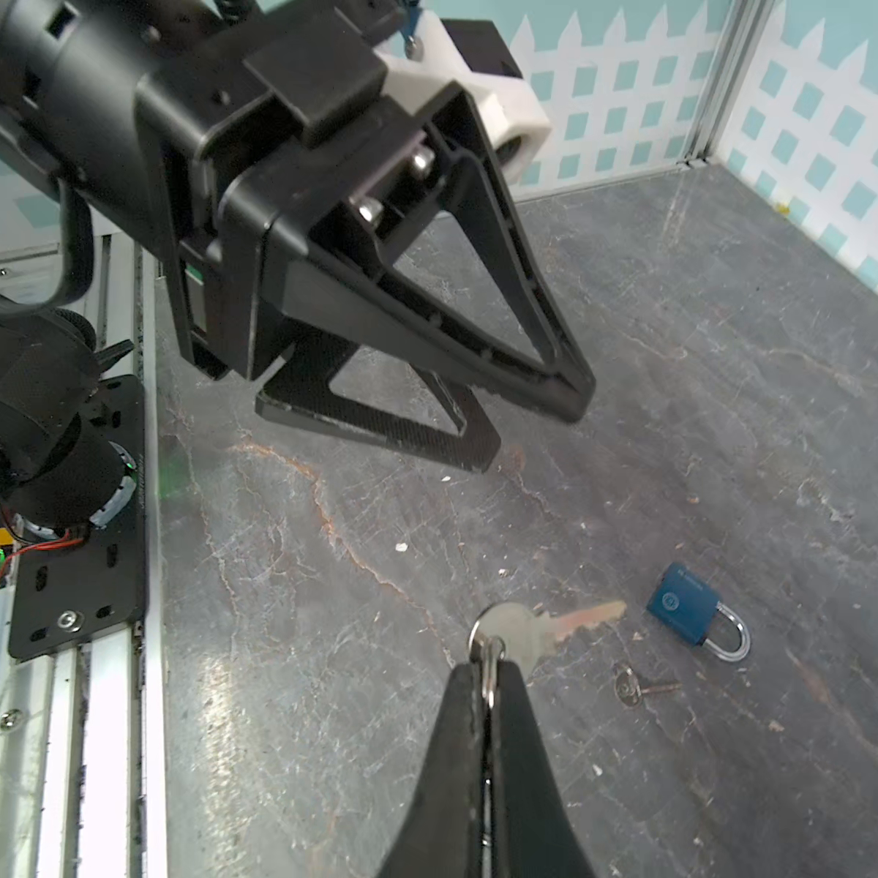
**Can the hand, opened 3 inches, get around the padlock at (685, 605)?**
Yes

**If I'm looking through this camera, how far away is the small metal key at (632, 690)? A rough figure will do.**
Roughly 12 inches

